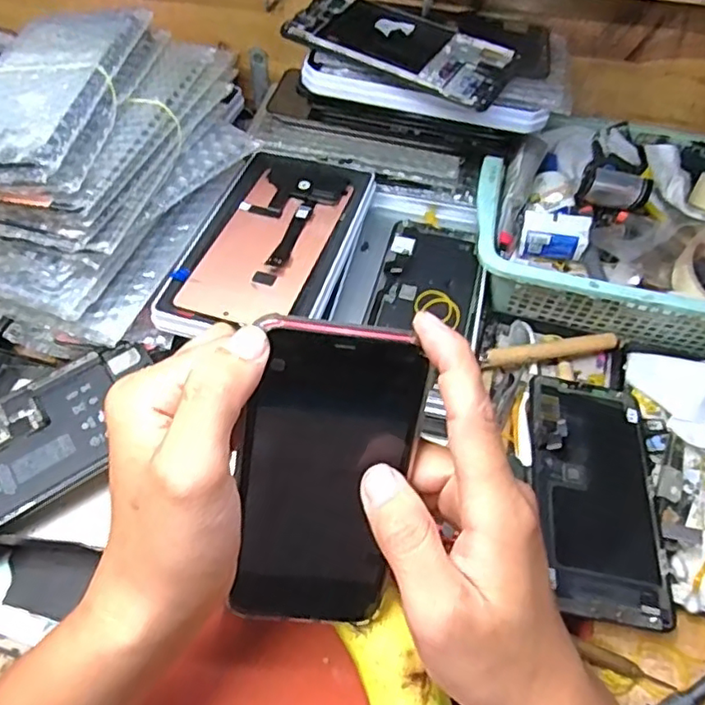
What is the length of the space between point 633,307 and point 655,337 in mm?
35

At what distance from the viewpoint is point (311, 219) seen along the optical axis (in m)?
0.436

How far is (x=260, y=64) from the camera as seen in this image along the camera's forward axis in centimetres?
52.5

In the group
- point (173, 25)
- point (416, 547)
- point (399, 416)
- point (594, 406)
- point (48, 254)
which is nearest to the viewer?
point (416, 547)

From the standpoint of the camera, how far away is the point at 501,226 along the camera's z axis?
1.490 ft

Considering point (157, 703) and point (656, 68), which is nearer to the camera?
point (157, 703)

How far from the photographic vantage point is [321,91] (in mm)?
435

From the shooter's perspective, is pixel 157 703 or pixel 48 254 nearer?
pixel 157 703

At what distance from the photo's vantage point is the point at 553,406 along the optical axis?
39.8 centimetres

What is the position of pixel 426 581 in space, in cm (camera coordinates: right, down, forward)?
(2.8, 8.6, 23.0)

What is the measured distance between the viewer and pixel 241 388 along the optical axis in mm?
222

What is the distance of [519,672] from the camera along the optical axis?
23.3cm

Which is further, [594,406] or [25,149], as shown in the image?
[594,406]

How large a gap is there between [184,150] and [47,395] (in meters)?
0.182

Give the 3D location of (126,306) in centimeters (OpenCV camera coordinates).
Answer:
(-14.2, -2.9, 38.6)

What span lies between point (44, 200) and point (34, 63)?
97 mm

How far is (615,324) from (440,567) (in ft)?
0.881

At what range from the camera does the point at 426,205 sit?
489 millimetres

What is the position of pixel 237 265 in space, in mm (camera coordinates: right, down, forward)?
(-75, -57, 401)

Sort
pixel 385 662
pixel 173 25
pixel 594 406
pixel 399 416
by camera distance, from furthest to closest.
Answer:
pixel 173 25 > pixel 594 406 > pixel 385 662 > pixel 399 416

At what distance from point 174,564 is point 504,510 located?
0.123 metres

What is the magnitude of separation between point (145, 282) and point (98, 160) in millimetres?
81

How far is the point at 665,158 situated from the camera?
459 mm
